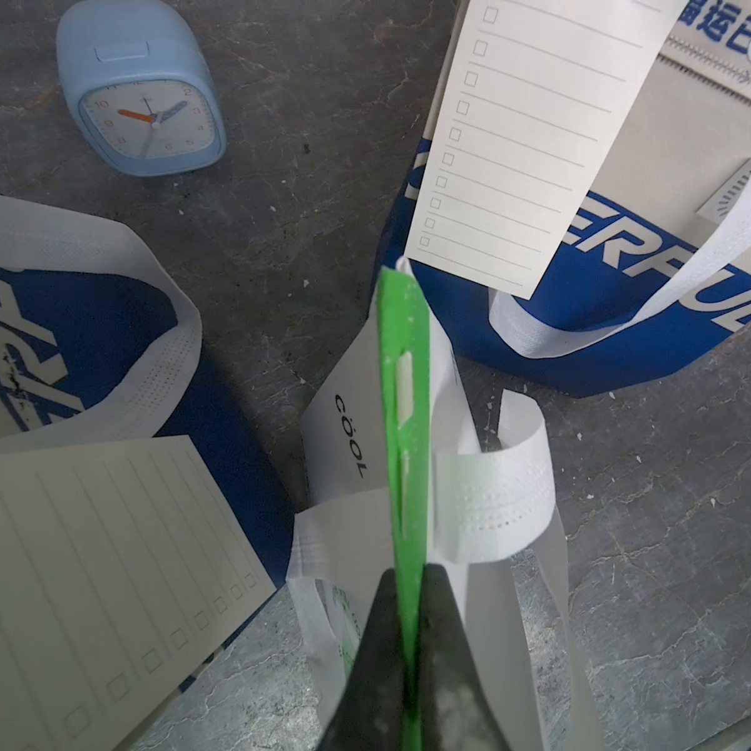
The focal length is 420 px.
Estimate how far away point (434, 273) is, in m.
0.238
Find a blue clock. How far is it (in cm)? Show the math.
Pixel: (143, 85)
Endpoints: (67, 104), (206, 65)
Span in the image = √((206 - 67)² + (104 - 65)²) = 144 px
True span ≈ 9.2 cm
Depth = focal length · true span / span in the image = 420 · 9.2 / 144 = 26.8 cm
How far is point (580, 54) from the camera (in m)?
0.150
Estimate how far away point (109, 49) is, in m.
0.267
